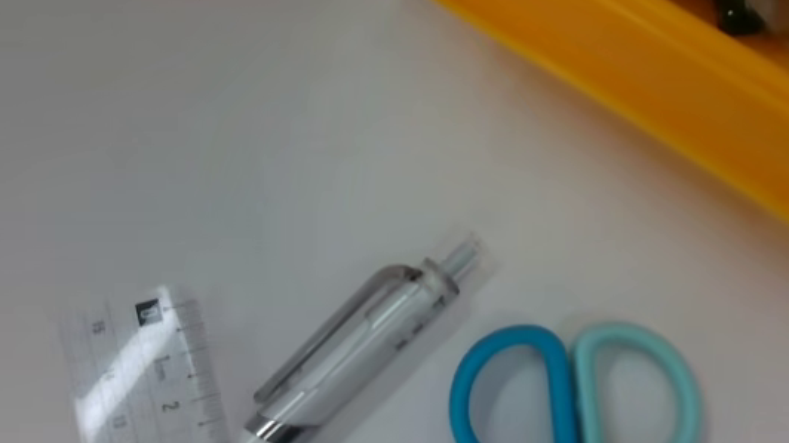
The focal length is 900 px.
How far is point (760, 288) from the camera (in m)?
0.202
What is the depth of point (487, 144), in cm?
21.3
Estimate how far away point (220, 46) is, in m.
0.222
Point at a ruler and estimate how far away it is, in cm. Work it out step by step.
Pixel: (146, 394)
Opposite edges: (80, 435), (221, 413)
Size in the image = √((221 - 80)² + (435 - 413)²) = 143 px
True size ≈ 3.1 cm
Distance from the camera = focal length × true size / size in the image = 900 × 3.1 / 143 = 19.5 cm
